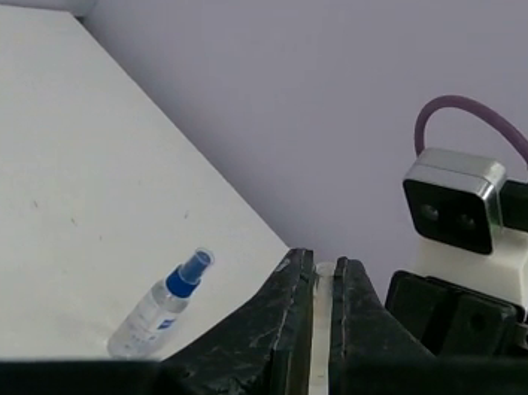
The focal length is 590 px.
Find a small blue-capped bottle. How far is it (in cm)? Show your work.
Location: (146, 325)
Edges: (148, 294), (177, 317)
Apparent span = sqrt((177 - 148)**2 + (317 - 294)**2) = 37 px
Real span ~ 2.9 cm
Distance from the camera = focal length * real span / apparent span = 590 * 2.9 / 37 = 46.2 cm
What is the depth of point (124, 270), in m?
0.56
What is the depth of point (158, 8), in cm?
83.0
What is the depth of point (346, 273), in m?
0.13
